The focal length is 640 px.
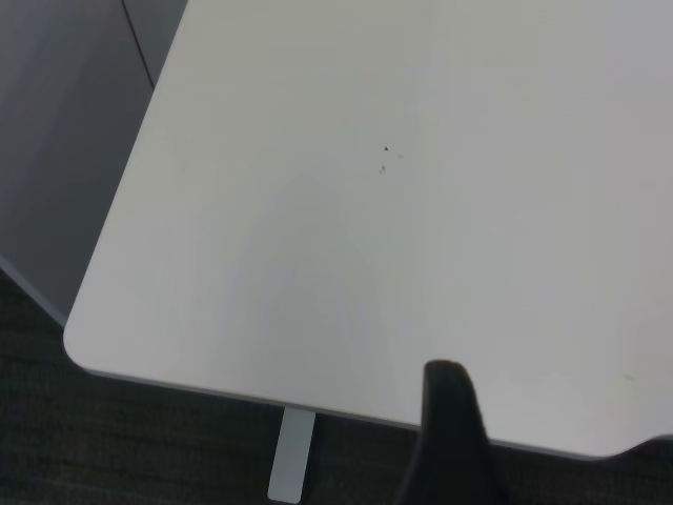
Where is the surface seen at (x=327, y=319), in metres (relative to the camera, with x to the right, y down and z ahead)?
(-0.012, 0.046, 0.496)

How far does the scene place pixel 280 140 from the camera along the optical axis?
22.41 inches

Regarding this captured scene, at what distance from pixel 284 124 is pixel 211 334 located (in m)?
0.203

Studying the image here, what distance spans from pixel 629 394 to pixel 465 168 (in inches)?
8.70

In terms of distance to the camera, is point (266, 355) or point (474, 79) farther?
point (474, 79)

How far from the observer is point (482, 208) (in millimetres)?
540

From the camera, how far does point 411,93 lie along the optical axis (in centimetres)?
59.3

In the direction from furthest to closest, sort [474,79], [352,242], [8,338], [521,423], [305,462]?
[8,338], [305,462], [474,79], [352,242], [521,423]

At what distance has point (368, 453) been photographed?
48.80 inches

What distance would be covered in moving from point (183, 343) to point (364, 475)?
829mm

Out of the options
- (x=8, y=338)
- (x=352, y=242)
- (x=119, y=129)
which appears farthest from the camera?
(x=8, y=338)

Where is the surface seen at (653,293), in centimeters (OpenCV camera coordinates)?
(24.2, 2.6, 50.8)

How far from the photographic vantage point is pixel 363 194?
0.546 meters

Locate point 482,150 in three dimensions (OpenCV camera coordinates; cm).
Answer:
(12.1, -9.6, 56.6)

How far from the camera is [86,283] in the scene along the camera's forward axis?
50.5cm

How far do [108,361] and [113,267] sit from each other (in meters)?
0.078

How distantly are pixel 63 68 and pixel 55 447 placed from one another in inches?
29.63

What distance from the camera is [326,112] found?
1.915 feet

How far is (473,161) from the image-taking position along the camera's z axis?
0.561 m

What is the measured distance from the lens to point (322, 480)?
4.001 ft

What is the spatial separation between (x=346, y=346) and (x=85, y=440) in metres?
0.967

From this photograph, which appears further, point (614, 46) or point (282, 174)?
point (614, 46)
